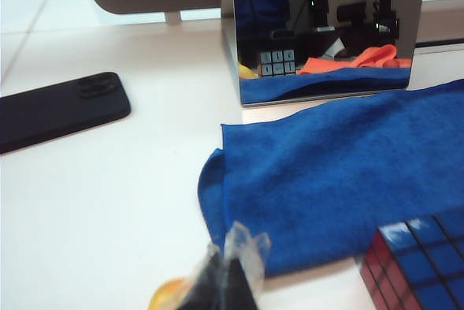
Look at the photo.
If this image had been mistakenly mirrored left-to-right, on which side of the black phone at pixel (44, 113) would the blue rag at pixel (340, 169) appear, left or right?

left

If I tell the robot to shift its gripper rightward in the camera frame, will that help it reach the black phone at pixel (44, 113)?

no

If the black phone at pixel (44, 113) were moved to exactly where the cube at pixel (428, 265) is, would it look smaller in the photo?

no

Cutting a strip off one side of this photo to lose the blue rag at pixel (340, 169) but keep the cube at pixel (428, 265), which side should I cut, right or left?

left

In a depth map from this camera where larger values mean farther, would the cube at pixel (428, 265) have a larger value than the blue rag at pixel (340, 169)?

no

